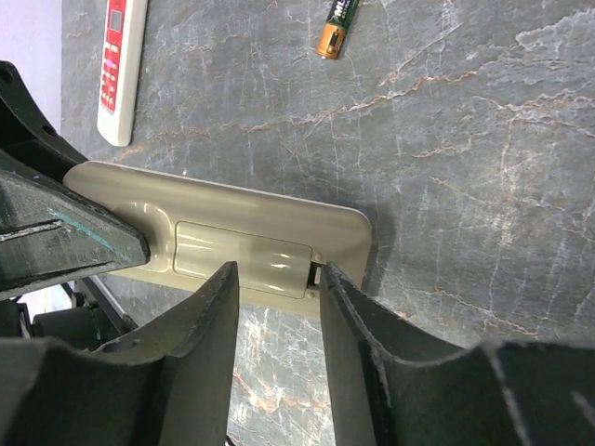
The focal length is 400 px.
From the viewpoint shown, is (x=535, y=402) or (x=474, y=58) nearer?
(x=535, y=402)

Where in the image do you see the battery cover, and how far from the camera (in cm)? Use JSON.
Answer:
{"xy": [241, 248], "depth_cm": 15.7}

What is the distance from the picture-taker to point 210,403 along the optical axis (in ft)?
0.283

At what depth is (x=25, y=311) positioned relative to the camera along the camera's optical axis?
0.394 meters

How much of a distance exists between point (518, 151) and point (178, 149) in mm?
232

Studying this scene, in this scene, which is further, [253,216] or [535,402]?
[253,216]

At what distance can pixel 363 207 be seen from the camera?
17.5cm

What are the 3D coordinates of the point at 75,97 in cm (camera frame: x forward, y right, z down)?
(47.9, -27.1, -15.4)

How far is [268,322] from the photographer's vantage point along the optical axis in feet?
0.744

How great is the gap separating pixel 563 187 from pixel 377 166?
67 millimetres

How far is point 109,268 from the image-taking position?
159mm

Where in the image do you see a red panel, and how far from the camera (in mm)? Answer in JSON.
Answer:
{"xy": [112, 54], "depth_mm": 335}

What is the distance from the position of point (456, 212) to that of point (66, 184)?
15.4 cm

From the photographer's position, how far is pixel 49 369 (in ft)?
0.109

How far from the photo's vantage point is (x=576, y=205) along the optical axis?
0.118 metres

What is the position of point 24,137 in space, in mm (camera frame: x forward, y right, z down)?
(180, -126, -39)

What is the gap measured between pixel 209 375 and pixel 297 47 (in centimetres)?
16.4

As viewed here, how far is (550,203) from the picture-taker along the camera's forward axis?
12.3cm

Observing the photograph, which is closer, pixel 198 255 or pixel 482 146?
pixel 482 146
